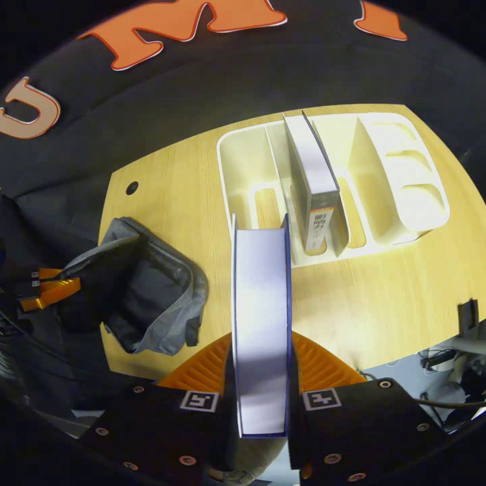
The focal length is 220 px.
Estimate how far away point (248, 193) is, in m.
0.471
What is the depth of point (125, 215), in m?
0.596
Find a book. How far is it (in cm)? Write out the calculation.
Location: (261, 314)
Endpoints: (231, 326), (291, 326)
Size in pixels = 291 - 231 = 60 px
Physical size: about 3.5 cm
Distance = focal length * physical size / size in pixels = 220 * 3.5 / 60 = 12.8 cm
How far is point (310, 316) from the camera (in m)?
0.386
